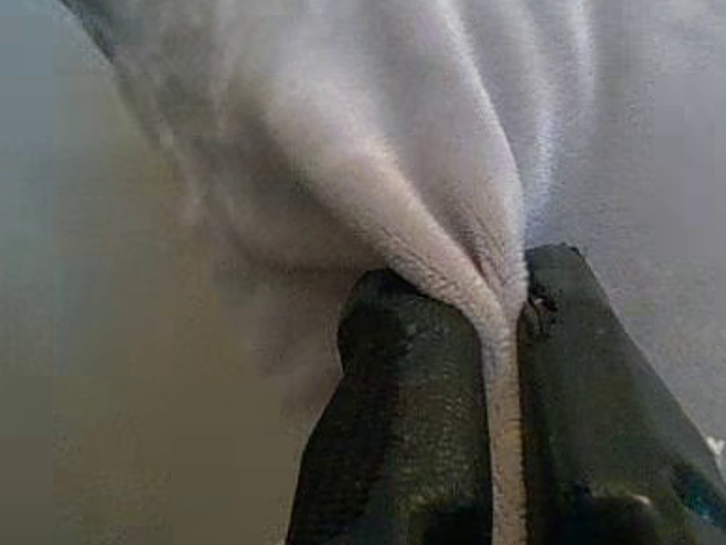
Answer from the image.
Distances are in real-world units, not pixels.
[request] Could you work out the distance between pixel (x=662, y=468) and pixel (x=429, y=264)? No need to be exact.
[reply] 31 mm
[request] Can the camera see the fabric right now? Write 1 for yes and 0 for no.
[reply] 1
